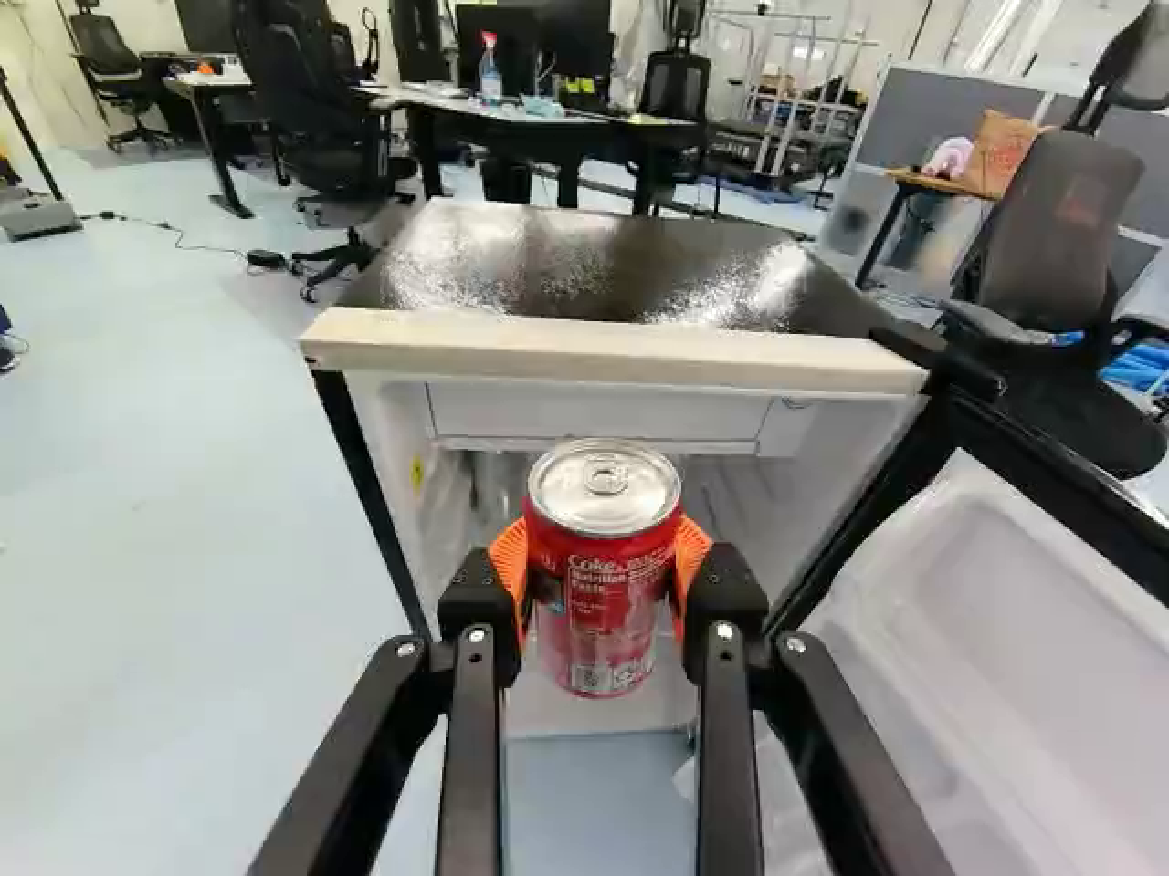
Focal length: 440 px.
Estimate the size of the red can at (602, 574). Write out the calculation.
Real size ~ 9.7 cm
Edge pixels: (602, 440), (602, 696)
Size in the image = 696 - 440 = 256 px
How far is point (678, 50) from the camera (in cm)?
227.7
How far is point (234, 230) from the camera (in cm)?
267.2
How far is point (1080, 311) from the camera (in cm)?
112.8
